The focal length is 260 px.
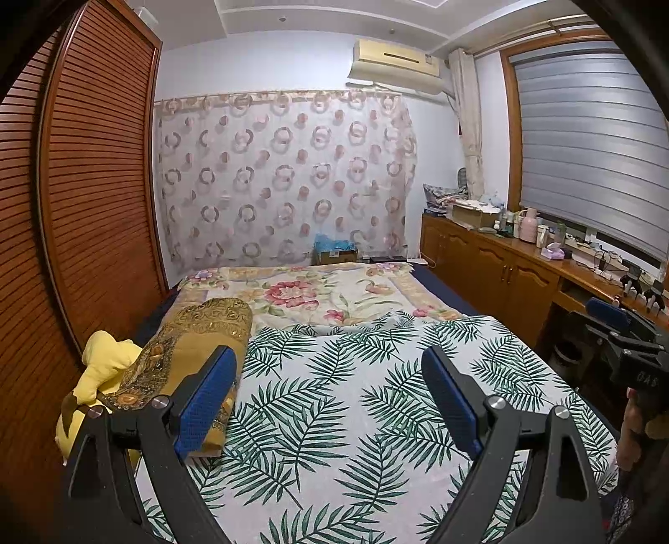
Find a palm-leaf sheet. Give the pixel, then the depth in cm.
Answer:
(335, 402), 32.2 cm

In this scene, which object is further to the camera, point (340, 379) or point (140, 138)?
point (140, 138)

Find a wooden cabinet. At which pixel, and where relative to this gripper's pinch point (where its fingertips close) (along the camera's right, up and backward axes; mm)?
(502, 272), offset (1108, 97, -1267)

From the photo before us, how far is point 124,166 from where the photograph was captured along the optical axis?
73.3cm

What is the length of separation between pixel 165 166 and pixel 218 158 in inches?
18.89

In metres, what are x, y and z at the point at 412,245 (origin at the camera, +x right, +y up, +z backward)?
(0.803, 0.349, -2.390)

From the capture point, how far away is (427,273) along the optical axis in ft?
4.96

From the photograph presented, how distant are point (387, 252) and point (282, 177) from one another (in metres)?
1.13

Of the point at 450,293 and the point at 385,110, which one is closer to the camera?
the point at 450,293

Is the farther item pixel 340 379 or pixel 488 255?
pixel 488 255

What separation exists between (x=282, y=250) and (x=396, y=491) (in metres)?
2.07

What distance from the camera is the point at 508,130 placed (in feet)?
4.81

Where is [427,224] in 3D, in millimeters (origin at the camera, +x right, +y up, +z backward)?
(914, 530, -2246)

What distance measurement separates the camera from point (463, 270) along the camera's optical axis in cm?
179.2

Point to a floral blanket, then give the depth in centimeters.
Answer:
(318,293), 122.0 centimeters

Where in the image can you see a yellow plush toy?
(96,377)

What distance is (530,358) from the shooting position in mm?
372

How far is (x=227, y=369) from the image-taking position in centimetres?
10.4

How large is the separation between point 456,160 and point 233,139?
2056mm

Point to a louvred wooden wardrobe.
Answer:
[84,209]

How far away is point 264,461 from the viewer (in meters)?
0.23

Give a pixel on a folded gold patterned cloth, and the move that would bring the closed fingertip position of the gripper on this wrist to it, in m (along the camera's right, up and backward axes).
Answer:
(192, 356), offset (-0.184, -0.065, -0.178)

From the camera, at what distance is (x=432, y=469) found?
0.22 m
